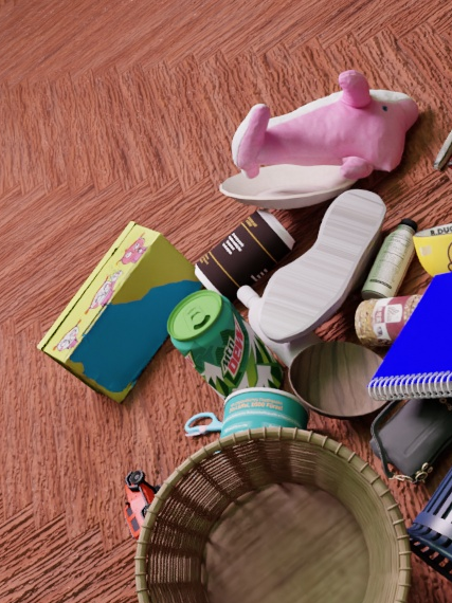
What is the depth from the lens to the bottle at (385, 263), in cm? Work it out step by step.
Edges: (410, 218), (376, 298)
Actual span across the view ≈ 10.5 cm
Span in pixels = √((410 − 376)² + (298 − 218)²) = 87 px
Focal length ≈ 970 px
Distance = focal length × actual span ÷ span in pixels = 970 × 10.5 ÷ 87 = 117.1 cm
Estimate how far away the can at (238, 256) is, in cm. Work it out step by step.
Edges: (207, 288), (281, 224)
Actual span across the view ≈ 13.1 cm
Span in pixels = √((281 − 207)² + (288 − 224)²) = 98 px
Distance = focal length × actual span ÷ span in pixels = 970 × 13.1 ÷ 98 = 129.7 cm
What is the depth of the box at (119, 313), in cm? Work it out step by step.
Edges: (173, 244), (75, 376)
Actual span across the view ≈ 22.6 cm
Span in pixels = √((173 − 75)² + (376 − 244)²) = 164 px
Distance = focal length × actual span ÷ span in pixels = 970 × 22.6 ÷ 164 = 133.7 cm
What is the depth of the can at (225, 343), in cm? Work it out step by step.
Edges: (196, 291), (278, 388)
Actual span across the view ≈ 15.3 cm
Span in pixels = √((278 − 196)² + (388 − 291)²) = 127 px
Distance = focal length × actual span ÷ span in pixels = 970 × 15.3 ÷ 127 = 116.9 cm
